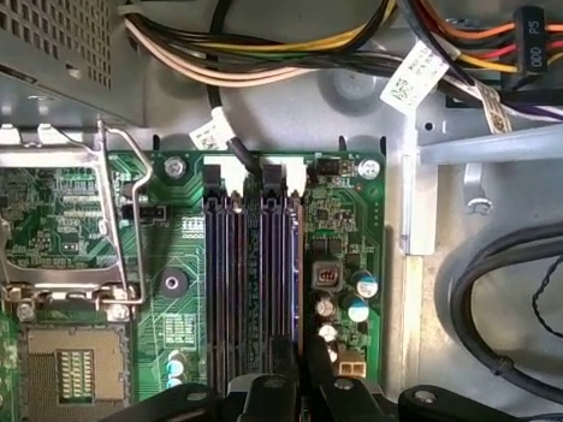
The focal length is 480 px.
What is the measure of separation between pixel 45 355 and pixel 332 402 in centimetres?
12.1

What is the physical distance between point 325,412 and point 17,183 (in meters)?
0.14

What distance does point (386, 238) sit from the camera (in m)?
0.19

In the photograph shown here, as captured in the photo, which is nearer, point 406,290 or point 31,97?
point 31,97

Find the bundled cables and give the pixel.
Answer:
(242, 60)

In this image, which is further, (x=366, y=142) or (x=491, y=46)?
(x=366, y=142)

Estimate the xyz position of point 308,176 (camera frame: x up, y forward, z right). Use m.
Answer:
(0.013, 0.175, 0.010)

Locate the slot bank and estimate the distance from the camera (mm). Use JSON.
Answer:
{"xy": [254, 275], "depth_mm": 165}

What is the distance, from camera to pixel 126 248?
0.17 meters

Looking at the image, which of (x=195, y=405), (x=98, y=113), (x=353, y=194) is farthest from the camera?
(x=353, y=194)

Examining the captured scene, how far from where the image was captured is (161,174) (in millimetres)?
174

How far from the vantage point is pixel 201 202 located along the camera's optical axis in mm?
175

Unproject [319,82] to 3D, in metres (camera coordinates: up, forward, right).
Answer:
(0.050, 0.185, 0.015)

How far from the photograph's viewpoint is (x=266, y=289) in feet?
0.54

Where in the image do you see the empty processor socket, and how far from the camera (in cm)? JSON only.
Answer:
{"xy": [73, 373], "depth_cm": 17.8}

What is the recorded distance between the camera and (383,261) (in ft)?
0.60

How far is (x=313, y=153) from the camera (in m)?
0.18

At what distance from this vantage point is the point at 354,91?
0.612 ft

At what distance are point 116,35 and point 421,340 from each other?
16.4 centimetres

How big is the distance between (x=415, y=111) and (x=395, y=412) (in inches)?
4.50
